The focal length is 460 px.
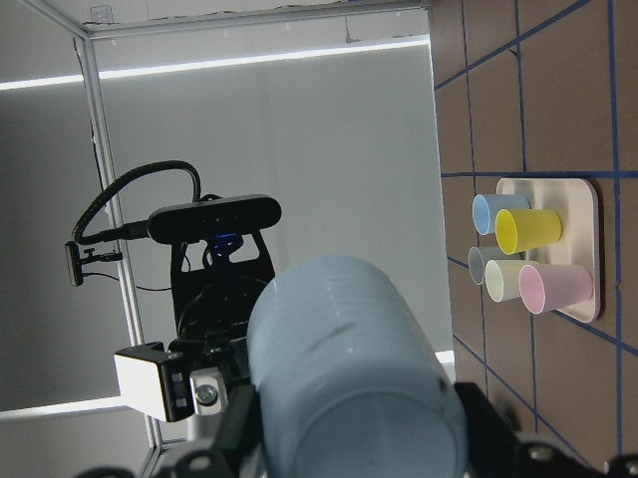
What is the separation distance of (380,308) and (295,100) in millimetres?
2184

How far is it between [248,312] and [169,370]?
83 millimetres

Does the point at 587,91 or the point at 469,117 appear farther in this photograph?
the point at 469,117

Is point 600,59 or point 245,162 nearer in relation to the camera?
point 600,59

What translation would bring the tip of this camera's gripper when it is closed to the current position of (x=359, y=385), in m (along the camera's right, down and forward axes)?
(-0.002, -0.021, -0.044)

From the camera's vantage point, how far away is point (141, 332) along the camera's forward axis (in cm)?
136.4

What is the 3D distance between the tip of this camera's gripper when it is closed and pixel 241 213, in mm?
179

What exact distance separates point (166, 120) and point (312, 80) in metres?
0.72

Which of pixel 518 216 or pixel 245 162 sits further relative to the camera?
pixel 245 162

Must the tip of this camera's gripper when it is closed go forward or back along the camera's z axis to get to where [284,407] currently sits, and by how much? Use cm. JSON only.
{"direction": "back", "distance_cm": 4.0}

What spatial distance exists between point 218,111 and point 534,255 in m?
1.75

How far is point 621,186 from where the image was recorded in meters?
0.61

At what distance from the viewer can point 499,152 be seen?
37.35 inches

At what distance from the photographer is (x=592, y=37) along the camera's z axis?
633mm

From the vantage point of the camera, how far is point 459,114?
114.3 centimetres

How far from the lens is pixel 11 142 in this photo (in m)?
2.28

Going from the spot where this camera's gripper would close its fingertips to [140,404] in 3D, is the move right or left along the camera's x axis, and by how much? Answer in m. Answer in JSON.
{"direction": "left", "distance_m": 0.099}

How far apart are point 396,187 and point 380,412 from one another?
2239mm

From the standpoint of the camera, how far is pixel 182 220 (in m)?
0.29

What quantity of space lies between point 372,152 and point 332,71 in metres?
0.43

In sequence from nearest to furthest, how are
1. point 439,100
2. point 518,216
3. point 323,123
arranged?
point 518,216
point 439,100
point 323,123

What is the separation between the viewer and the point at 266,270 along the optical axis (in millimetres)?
302

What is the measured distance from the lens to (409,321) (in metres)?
0.15

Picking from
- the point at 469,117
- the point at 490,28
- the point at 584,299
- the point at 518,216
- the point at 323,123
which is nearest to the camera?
the point at 584,299

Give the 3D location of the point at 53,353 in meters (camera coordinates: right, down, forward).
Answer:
(-1.446, 0.616, 2.496)

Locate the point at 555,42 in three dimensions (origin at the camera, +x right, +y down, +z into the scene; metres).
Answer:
(0.365, -0.307, 0.718)

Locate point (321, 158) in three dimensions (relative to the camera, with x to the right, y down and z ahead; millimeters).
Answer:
(2, -394, 2274)
